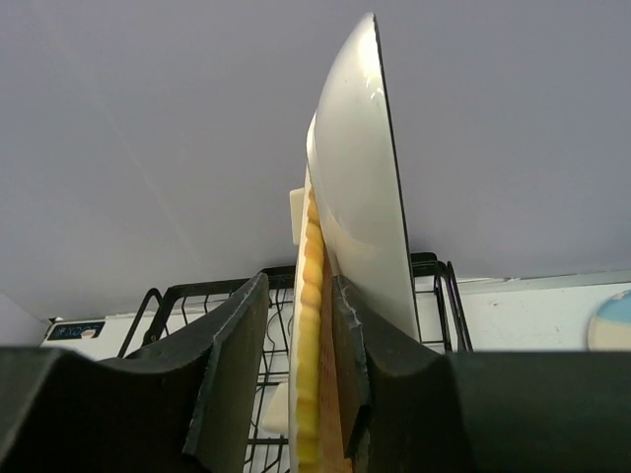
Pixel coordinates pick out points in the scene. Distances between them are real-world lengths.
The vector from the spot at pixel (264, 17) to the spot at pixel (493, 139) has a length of 0.286 m.
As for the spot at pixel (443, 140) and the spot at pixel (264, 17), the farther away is the spot at pixel (443, 140).
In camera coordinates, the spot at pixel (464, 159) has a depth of 0.469 m.
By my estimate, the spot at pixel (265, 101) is 0.437 m from the camera.
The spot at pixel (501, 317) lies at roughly 0.542 m from the camera.
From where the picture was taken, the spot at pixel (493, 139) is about 0.448 m away.
